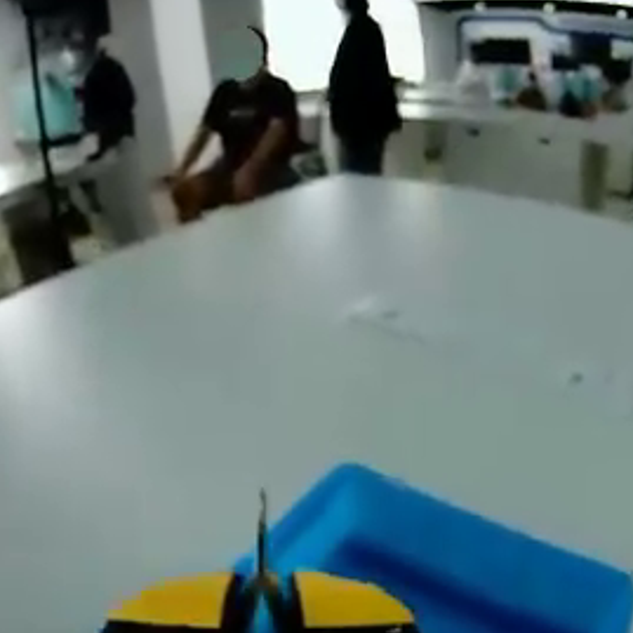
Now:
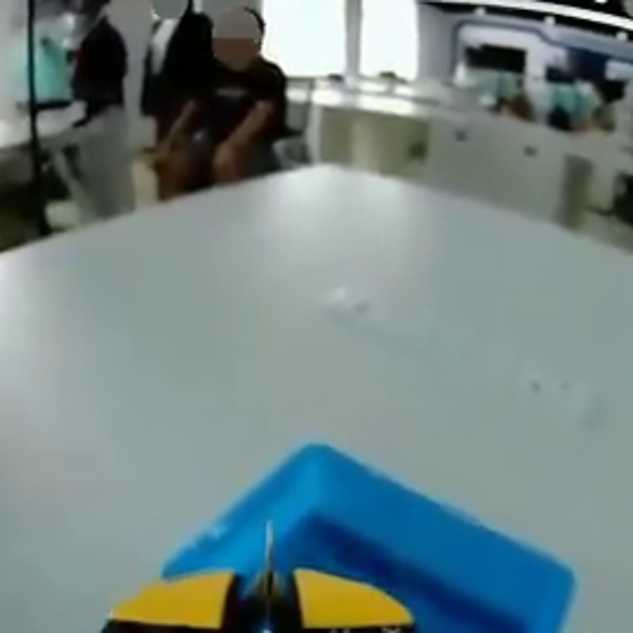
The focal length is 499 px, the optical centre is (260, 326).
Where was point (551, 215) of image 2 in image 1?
[572, 202]
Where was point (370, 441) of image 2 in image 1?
[407, 453]
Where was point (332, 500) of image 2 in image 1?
[371, 521]
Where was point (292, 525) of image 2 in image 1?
[331, 550]
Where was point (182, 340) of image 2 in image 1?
[206, 363]
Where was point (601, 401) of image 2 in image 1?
out of view
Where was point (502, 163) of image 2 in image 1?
[518, 156]
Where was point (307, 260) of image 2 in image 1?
[329, 271]
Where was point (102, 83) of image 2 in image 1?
[111, 115]
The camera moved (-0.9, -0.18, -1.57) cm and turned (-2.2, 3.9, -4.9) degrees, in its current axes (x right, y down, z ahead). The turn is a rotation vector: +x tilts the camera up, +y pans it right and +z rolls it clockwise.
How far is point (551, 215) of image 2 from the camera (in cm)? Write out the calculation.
Match in image 1: (572, 202)
Lens distortion: too large to triangulate
Estimated depth ~ 211.8 cm
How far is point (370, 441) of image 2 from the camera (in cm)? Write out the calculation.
Match in image 1: (407, 453)
Lens distortion: too large to triangulate
Estimated depth ~ 35.9 cm
